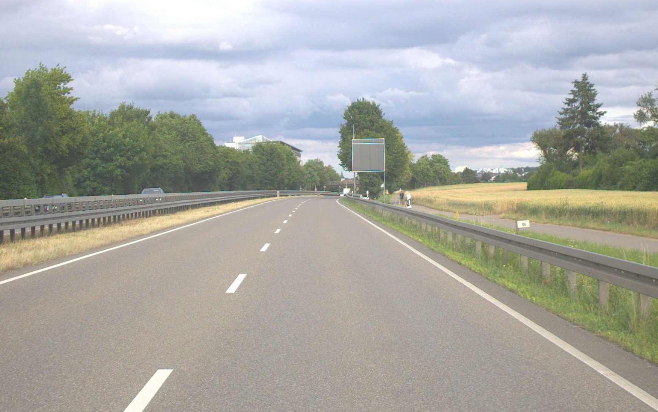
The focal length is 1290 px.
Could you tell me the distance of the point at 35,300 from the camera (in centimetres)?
1706

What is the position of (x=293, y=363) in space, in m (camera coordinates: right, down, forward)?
(-0.30, 1.34, 11.07)

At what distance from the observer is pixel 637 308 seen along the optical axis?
50.7ft

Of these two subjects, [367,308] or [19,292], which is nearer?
[367,308]

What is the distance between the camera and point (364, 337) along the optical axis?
1305 centimetres

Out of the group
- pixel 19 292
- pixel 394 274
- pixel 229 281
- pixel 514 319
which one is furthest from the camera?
pixel 394 274

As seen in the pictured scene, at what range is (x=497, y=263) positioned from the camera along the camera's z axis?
81.0 feet

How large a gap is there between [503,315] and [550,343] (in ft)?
8.40

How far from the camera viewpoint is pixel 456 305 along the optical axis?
16711 millimetres

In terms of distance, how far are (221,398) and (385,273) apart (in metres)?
13.2

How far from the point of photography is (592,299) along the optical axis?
1690cm

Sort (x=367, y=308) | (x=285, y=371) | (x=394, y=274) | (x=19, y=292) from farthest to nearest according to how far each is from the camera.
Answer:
(x=394, y=274)
(x=19, y=292)
(x=367, y=308)
(x=285, y=371)

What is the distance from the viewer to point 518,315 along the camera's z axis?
1523 cm

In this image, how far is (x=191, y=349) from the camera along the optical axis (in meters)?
12.2

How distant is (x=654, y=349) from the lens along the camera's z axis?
1195cm

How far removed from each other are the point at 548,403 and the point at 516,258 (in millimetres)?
14453

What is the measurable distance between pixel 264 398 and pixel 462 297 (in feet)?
28.3

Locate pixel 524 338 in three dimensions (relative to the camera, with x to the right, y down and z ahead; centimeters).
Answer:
(196, 132, 1297)

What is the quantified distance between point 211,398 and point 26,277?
40.9 feet

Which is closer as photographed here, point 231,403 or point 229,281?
point 231,403

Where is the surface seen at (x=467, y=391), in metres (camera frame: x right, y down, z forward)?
(1.04, 1.38, 9.66)

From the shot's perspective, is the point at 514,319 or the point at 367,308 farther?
the point at 367,308

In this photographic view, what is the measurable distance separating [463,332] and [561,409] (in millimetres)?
4604
